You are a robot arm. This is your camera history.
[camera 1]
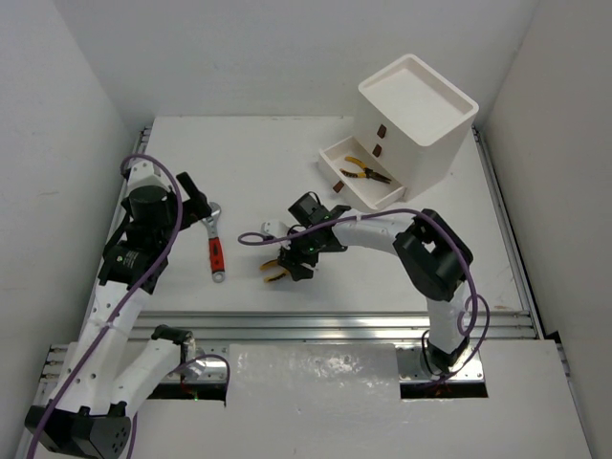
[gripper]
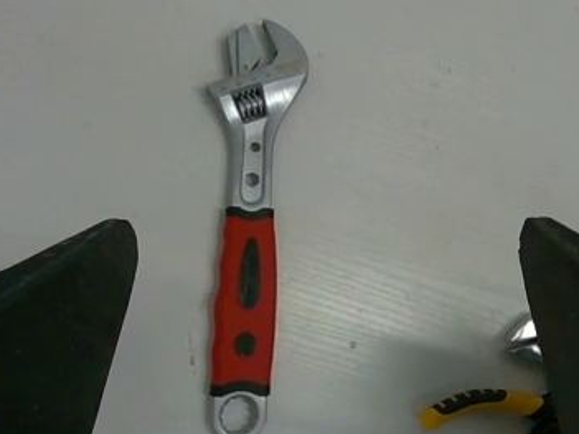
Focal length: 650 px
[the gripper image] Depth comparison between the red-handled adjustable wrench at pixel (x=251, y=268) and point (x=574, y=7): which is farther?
point (x=574, y=7)
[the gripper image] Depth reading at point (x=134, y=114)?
39.7 cm
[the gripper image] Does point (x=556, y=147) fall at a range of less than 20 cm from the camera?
no
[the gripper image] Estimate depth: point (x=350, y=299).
40.5 cm
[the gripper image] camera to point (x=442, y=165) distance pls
43.1 cm
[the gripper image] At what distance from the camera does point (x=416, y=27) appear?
44.4 cm
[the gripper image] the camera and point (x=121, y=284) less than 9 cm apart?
no
